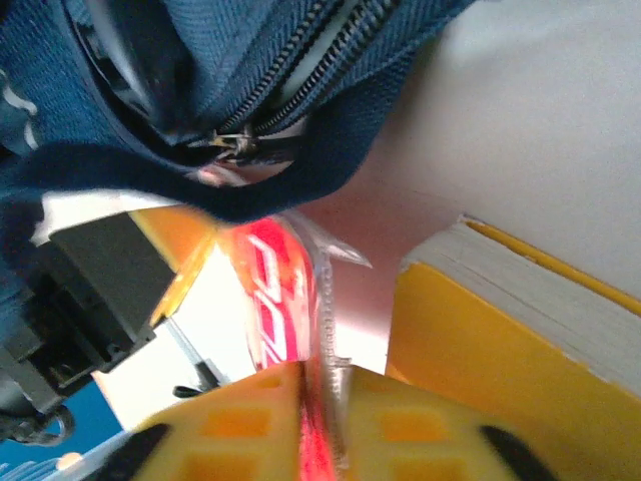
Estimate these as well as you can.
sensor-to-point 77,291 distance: 176 mm
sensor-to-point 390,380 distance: 79 mm
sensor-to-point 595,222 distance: 61 mm
